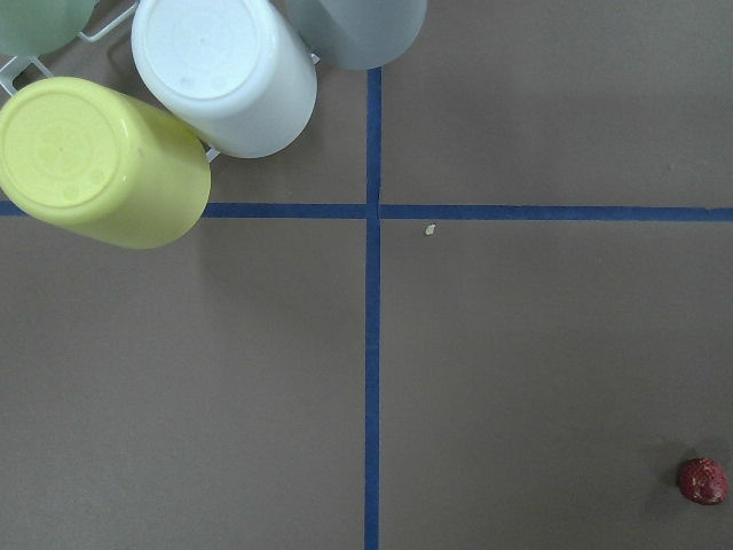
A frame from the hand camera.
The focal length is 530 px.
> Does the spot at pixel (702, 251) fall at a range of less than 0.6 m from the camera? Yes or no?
yes
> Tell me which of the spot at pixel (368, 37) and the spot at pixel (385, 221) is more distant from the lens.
the spot at pixel (385, 221)
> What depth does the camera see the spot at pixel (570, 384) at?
0.370 m
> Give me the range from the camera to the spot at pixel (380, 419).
0.367 m
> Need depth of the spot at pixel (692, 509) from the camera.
0.376 m
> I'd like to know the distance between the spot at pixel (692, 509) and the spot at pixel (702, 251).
0.183 m
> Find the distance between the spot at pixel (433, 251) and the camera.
0.365 m
